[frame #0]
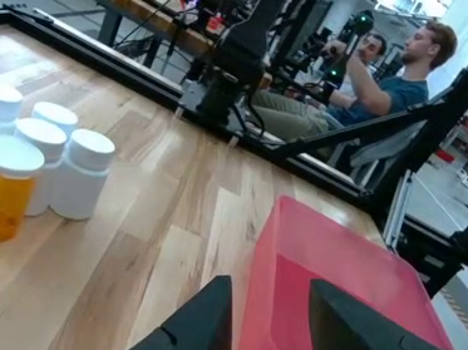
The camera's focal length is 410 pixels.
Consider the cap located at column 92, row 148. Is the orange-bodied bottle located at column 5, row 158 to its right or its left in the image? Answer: left
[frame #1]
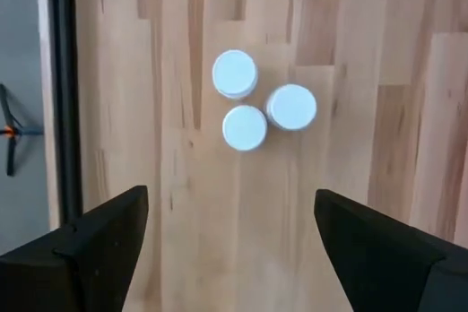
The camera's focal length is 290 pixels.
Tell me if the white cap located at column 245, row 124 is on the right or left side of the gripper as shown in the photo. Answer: right
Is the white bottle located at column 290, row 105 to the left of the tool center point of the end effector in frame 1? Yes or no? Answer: no
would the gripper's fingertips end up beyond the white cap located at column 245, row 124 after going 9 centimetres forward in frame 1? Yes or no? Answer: no
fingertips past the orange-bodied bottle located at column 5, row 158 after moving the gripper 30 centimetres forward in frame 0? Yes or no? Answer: yes
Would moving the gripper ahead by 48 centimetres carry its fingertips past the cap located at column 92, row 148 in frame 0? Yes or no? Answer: yes
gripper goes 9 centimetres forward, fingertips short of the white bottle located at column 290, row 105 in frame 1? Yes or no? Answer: yes
